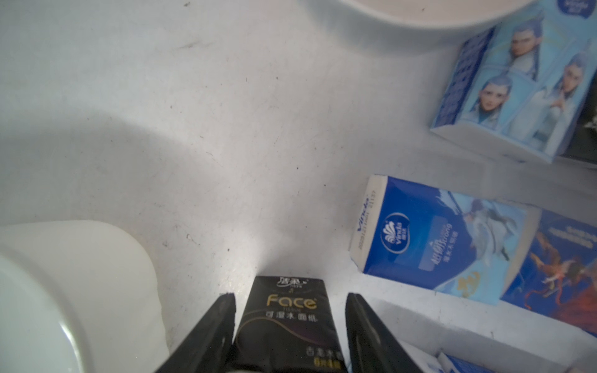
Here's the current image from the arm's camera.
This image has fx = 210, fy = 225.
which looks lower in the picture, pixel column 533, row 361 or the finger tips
Pixel column 533, row 361.
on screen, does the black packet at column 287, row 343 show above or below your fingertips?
Below.
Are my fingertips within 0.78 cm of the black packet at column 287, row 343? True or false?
False.
